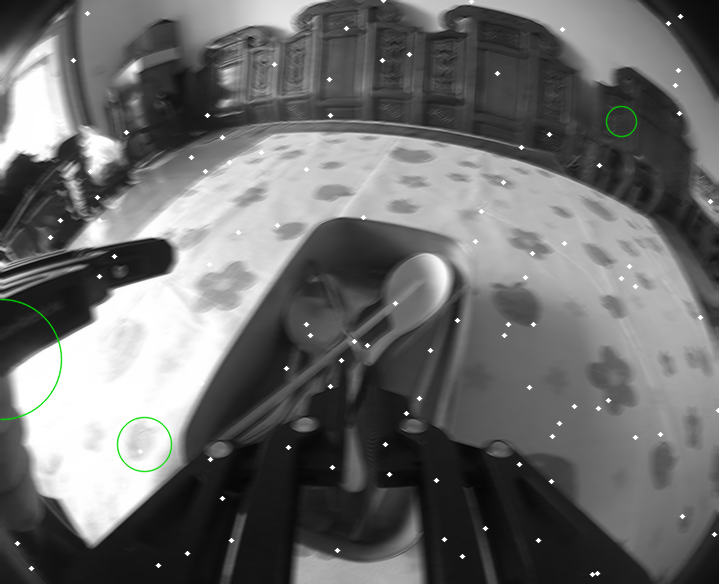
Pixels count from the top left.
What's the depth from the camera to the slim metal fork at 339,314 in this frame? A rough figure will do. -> around 0.19 m
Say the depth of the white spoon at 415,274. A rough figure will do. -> around 0.21 m
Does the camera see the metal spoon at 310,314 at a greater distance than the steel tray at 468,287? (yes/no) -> yes
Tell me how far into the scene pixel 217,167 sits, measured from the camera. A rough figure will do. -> around 0.48 m
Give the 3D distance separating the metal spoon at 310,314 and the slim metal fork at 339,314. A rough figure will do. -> around 0.02 m
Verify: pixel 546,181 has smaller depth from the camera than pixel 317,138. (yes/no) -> yes
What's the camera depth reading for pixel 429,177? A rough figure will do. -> around 0.38 m
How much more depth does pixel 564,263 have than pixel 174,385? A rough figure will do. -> around 0.07 m
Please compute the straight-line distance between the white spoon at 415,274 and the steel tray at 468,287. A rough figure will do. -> around 0.05 m
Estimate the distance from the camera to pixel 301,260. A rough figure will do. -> around 0.20 m
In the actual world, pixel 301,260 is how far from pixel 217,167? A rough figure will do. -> around 0.46 m
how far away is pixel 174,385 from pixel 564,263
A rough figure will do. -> around 0.41 m
